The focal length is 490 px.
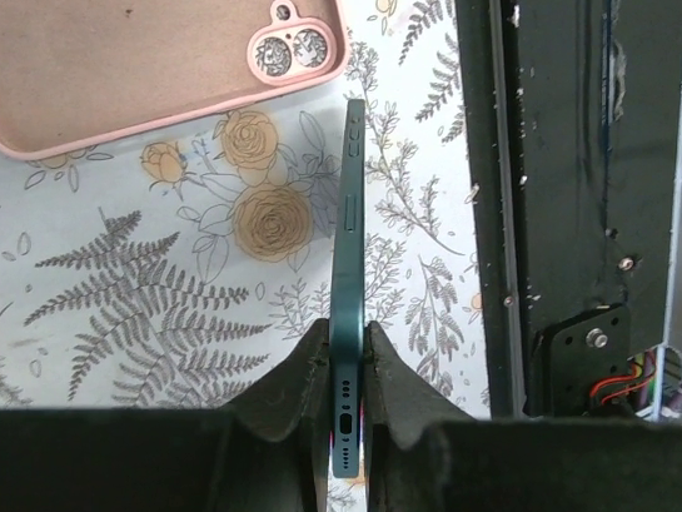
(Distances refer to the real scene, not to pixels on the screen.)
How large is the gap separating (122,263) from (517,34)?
231mm

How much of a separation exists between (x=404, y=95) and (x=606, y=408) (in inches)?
10.55

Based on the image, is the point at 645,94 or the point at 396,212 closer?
the point at 396,212

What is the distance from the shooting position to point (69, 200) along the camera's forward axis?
0.213 m

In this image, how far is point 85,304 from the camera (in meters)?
0.227

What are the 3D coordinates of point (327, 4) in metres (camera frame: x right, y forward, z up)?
(-0.006, 0.220, 0.112)

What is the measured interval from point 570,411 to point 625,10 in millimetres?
261

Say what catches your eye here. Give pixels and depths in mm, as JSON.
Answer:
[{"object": "pink phone case", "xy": [138, 53], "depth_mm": 202}, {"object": "dark teal phone", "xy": [351, 253], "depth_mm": 121}]

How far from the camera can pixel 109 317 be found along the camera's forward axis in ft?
0.759

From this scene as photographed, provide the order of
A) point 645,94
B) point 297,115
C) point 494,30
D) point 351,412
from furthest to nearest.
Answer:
1. point 645,94
2. point 494,30
3. point 297,115
4. point 351,412

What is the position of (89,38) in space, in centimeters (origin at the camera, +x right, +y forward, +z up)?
(-9.9, 19.5, 8.6)

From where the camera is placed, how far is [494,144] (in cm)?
27.5

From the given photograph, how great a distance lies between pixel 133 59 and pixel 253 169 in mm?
66

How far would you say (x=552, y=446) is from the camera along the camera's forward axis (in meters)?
0.032

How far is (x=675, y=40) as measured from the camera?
0.942ft

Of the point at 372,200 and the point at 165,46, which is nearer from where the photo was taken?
the point at 165,46

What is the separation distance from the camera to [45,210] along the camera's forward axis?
0.691 ft

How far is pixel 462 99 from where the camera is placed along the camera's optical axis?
0.258 meters
